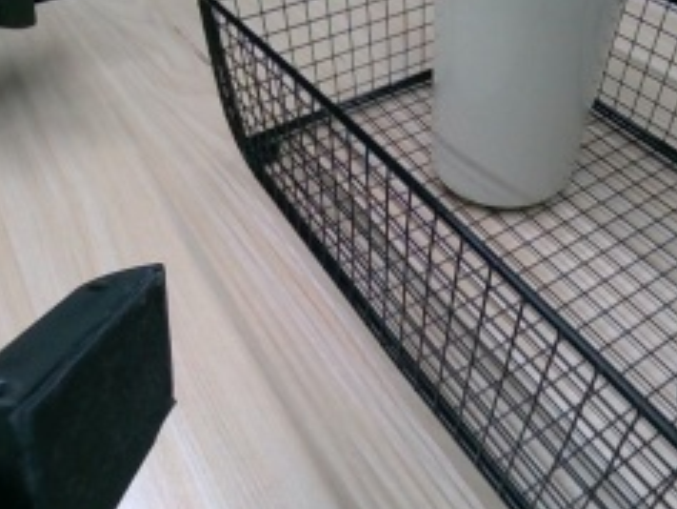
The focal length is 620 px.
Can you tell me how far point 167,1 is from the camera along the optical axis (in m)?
0.519

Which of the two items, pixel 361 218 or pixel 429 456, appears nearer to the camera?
pixel 429 456

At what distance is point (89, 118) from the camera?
0.407 meters

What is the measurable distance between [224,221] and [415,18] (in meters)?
0.250

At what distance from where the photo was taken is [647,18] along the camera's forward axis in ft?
1.497

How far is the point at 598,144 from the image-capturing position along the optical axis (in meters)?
0.357

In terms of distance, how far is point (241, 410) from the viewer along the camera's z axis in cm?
25.7

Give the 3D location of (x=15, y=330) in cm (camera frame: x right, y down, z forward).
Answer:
(-14.9, 3.5, 29.3)

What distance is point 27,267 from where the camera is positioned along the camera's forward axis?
1.049ft

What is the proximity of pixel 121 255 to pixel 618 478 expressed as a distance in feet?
0.815

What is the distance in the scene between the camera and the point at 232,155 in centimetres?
37.3

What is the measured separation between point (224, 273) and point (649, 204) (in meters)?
0.224

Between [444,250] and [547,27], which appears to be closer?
[547,27]

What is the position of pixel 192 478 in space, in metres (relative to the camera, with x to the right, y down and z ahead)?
(-0.055, 0.085, 0.238)

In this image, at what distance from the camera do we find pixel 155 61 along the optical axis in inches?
17.93

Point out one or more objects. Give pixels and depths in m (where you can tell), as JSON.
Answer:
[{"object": "tumbler", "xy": [524, 47], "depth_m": 0.249}, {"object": "basket wall", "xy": [404, 278]}]

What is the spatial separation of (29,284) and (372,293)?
6.69 inches

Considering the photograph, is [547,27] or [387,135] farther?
[387,135]
